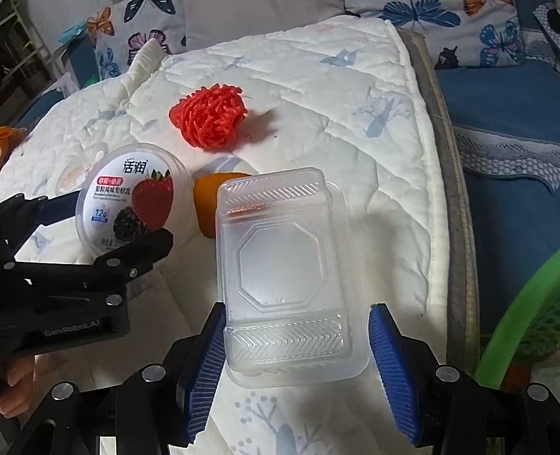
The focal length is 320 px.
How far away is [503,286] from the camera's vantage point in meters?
0.404

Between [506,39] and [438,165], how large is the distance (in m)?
0.937

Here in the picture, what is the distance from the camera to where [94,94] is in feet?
1.663

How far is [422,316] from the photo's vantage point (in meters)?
0.142

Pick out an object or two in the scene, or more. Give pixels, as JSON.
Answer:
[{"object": "clear plastic clamshell box", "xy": [283, 272]}]

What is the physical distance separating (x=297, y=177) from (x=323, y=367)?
7.0cm

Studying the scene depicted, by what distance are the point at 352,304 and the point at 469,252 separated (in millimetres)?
104

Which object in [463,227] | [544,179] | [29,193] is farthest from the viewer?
[544,179]

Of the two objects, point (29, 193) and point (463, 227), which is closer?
point (463, 227)

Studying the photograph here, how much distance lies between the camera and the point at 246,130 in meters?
0.270

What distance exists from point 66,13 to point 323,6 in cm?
144.6

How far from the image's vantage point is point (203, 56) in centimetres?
42.7

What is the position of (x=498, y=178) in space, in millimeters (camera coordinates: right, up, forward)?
(417, 96, 514)

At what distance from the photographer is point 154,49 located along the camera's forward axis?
18.26 inches

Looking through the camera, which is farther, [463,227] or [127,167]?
[127,167]

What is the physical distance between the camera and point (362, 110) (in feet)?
0.812

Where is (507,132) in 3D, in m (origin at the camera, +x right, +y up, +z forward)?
(0.517, 0.220, 0.582)

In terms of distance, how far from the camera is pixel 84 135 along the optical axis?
1.224 feet
